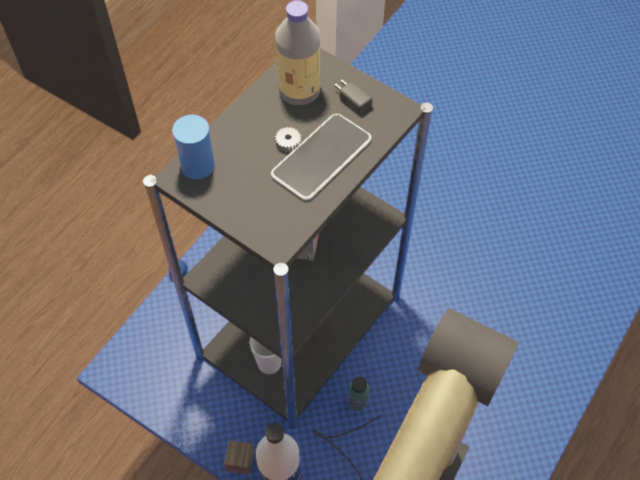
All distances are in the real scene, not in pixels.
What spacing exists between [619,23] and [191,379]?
4.897ft

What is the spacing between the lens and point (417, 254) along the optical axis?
1.933 m

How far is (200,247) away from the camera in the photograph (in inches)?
76.45

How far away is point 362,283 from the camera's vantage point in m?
1.874

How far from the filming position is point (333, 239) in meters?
1.570

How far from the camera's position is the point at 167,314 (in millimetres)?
1853

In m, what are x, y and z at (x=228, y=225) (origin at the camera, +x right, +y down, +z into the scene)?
(-0.131, -0.021, 1.219)

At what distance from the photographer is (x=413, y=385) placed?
1.768 m

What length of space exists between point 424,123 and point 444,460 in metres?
0.570

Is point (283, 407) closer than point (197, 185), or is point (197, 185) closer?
point (197, 185)

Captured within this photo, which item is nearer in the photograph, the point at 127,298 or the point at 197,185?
the point at 197,185

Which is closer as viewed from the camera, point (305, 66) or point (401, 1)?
point (305, 66)

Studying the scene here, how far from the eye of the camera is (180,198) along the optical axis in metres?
1.243

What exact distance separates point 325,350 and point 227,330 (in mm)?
213

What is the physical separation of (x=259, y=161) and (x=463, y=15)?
1.259 metres

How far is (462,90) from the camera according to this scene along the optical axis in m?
2.190

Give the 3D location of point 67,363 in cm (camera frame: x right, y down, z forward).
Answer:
(-73.2, 35.8, 247.7)

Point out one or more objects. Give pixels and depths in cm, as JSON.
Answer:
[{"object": "gear", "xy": [288, 139], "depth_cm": 129.9}, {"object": "block", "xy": [239, 457], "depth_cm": 164.0}]
